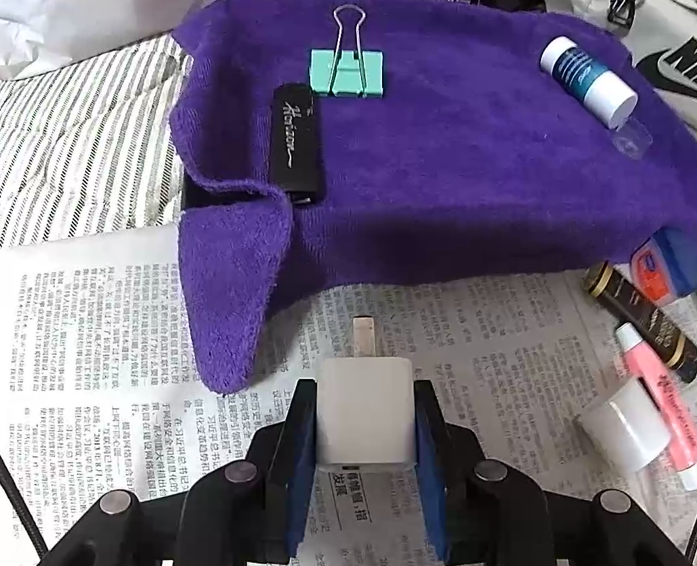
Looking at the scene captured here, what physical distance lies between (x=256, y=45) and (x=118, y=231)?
0.150 metres

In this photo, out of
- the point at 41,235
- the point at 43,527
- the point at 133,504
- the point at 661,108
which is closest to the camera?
the point at 133,504

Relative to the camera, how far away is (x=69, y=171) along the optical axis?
185mm

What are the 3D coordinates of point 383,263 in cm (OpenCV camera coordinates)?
(1.3, -0.7, 15.3)

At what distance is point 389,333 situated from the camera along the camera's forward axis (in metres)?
0.157

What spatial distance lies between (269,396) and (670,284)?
0.185 m

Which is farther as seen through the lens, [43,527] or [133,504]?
[43,527]

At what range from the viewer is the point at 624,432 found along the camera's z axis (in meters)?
0.119

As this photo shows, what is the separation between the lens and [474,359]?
0.508 feet

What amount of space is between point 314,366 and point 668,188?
272 millimetres

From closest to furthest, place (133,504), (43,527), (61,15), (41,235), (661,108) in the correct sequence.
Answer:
(133,504) < (43,527) < (41,235) < (61,15) < (661,108)

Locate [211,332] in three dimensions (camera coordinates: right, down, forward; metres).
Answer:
(-0.043, 0.015, 0.124)

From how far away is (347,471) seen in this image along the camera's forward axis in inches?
4.06

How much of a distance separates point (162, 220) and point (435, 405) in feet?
0.467

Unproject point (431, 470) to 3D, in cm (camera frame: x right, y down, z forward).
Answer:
(1.8, 4.0, 8.2)

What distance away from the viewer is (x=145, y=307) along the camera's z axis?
0.149 metres

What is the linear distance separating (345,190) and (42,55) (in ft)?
0.885

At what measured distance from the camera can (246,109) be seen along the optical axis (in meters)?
0.203

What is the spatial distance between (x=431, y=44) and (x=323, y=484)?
286mm

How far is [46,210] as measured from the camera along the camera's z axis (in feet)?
0.560

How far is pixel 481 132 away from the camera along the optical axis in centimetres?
21.9

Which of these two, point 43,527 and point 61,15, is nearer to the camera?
point 43,527
